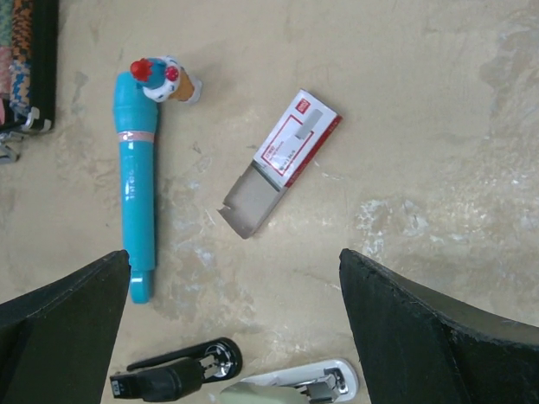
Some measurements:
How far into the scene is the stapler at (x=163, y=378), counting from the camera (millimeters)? Its depth is about 291 mm.
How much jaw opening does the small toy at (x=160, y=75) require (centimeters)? It measures about 3.7 cm.
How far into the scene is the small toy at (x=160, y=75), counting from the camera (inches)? 12.6 in, roughly.
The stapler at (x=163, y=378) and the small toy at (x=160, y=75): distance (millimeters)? About 248 mm, straight-line.
